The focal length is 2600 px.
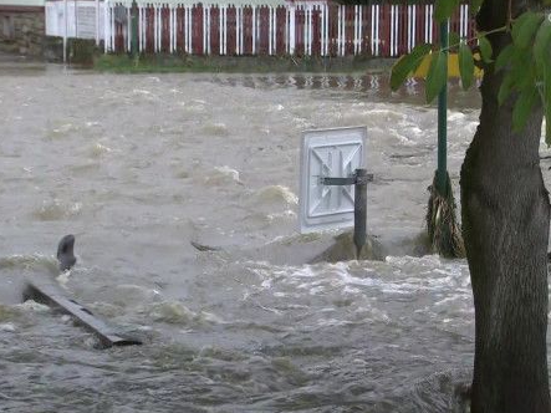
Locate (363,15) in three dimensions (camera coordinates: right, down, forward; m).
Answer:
(1.85, -4.00, 54.34)

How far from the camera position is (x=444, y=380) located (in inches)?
458

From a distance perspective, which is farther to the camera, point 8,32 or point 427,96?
point 8,32

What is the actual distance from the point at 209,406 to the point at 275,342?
7.50 feet

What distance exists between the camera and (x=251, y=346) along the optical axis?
44.5 feet

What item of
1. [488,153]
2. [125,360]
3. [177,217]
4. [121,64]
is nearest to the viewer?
[488,153]

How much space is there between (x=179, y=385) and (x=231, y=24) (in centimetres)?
4337

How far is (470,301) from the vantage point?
15385mm

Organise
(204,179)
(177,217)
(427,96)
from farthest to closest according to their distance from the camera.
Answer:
(204,179), (177,217), (427,96)

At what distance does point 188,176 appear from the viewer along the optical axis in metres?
25.6

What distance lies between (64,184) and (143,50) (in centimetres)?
3112

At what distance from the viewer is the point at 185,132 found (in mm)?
31993

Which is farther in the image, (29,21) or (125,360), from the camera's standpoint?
(29,21)

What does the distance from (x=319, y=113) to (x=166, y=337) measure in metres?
21.2

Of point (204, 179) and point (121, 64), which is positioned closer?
point (204, 179)

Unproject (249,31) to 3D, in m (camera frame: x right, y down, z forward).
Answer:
(-0.55, -3.70, 54.97)

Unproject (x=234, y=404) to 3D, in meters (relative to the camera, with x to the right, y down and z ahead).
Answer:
(-0.18, 0.88, 11.54)

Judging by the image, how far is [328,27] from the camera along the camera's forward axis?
54705 mm

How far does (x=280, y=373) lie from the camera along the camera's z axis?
41.1ft

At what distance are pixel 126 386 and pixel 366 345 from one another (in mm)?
2082

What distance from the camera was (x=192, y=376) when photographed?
488 inches

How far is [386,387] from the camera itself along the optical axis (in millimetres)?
12027

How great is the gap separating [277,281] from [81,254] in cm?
223
